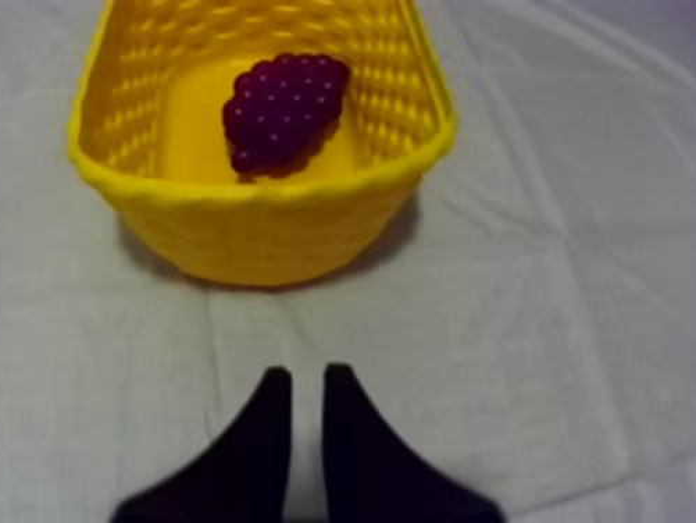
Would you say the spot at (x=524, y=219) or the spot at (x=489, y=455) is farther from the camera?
The spot at (x=524, y=219)
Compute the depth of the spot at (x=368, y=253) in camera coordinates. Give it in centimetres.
Roughly 32.0 cm
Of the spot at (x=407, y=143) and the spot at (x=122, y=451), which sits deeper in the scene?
The spot at (x=407, y=143)
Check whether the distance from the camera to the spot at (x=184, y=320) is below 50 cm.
Yes
